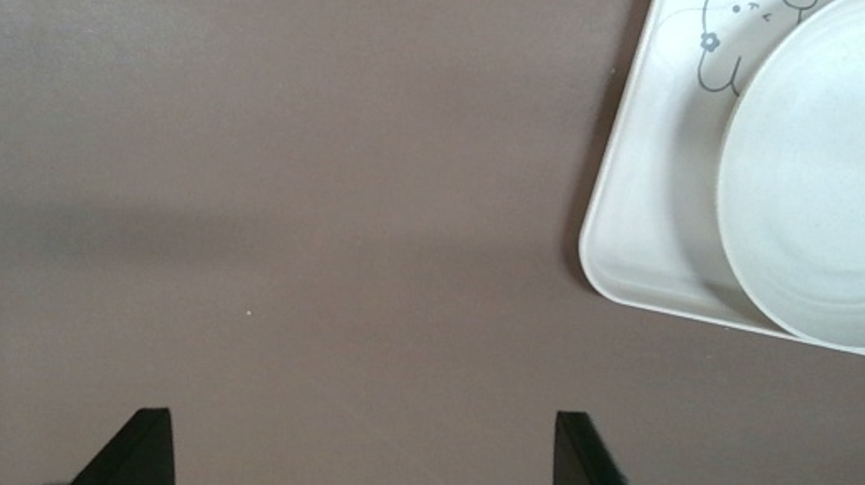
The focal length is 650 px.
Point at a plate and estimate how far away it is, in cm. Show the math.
Location: (827, 151)
Edge pixels: (824, 9), (824, 342)
Size in pixels = 342 − 9 = 333 px
Actual size ≈ 18.6 cm
Depth = focal length × actual size / size in pixels = 650 × 18.6 / 333 = 36.3 cm
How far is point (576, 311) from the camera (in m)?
0.37
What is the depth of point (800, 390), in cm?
38.9
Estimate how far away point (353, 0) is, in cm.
32.4
